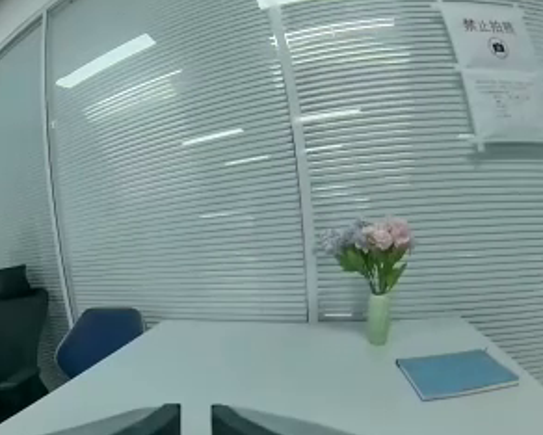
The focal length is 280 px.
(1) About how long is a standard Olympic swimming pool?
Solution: 50 metres
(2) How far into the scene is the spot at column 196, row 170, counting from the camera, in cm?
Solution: 93.8 centimeters
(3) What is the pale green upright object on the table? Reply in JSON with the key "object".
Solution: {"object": "vase"}
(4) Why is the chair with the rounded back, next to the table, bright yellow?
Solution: It isn't yellow; that chair is dark blue.
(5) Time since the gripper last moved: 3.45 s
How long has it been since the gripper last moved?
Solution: The gripper last moved 3.45 seconds ago.
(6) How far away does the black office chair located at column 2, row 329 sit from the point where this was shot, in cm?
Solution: 83.5 centimeters
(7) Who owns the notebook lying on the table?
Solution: Can't tell from the photo.
